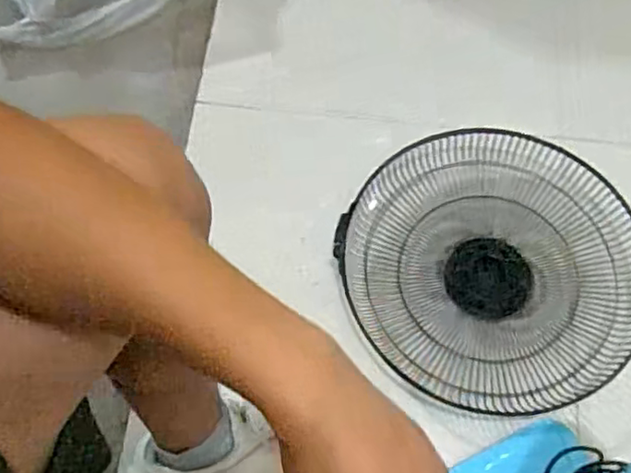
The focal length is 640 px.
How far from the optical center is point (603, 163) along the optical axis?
1.11 m

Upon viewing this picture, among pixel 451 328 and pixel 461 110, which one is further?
pixel 461 110

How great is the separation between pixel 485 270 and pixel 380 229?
0.543 ft

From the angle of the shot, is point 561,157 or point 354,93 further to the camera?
point 354,93

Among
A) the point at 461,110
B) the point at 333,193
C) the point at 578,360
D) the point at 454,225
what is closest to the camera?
the point at 578,360

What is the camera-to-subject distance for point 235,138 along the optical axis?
1.08 metres

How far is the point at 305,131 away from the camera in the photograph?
105.3 cm

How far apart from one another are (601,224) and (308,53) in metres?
0.60

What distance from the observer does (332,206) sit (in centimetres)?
105.9

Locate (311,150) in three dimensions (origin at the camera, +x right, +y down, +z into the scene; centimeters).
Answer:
(-0.2, -13.7, 105.8)

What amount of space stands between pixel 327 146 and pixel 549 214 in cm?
36.7

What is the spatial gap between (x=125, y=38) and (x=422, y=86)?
1.723 ft

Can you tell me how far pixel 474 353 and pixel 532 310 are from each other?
108 mm

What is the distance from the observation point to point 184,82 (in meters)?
1.09

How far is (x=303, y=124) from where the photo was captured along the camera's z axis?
1.05 metres

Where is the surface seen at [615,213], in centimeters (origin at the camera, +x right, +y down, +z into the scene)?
(46.4, -3.5, 95.6)

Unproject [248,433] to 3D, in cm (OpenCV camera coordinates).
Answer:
(-7.5, 22.8, 73.1)

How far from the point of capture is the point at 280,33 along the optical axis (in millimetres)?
1187

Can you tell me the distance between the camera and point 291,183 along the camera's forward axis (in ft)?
3.54

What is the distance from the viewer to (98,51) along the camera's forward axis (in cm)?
110.8

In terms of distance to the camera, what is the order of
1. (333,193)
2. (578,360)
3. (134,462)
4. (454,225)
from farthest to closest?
(333,193) → (454,225) → (578,360) → (134,462)

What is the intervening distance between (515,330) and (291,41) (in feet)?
2.14

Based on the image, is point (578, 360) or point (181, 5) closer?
point (578, 360)
